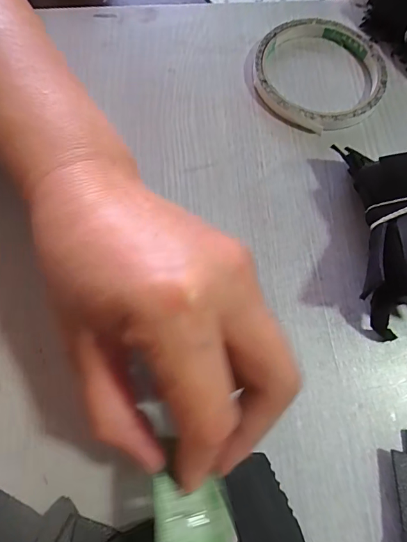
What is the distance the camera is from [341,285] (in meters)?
0.214

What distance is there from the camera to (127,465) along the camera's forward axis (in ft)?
0.597

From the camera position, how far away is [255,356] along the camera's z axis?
0.133m

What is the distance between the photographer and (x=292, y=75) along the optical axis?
268mm

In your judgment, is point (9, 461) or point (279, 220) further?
point (279, 220)

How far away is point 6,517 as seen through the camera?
0.160 meters

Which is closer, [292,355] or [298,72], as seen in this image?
[292,355]

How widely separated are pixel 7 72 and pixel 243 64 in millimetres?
163

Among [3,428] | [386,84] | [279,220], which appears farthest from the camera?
[386,84]

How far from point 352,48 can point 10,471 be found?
0.335 metres

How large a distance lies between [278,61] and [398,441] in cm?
25.4

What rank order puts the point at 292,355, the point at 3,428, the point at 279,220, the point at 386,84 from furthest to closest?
the point at 386,84
the point at 279,220
the point at 3,428
the point at 292,355

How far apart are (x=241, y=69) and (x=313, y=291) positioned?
164 mm

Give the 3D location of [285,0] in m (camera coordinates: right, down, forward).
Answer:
(0.063, -0.208, 0.289)

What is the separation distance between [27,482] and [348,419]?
160mm

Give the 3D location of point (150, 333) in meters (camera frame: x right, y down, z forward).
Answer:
(-0.016, 0.019, 0.113)

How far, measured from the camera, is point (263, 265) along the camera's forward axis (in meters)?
0.217

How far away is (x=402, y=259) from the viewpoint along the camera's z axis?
0.597 feet

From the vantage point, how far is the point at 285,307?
208 mm

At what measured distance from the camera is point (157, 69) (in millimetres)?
262

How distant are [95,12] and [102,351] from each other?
0.259 m

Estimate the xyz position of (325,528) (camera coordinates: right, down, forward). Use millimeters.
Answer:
(57, 121, 177)

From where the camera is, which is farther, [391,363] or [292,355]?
[391,363]
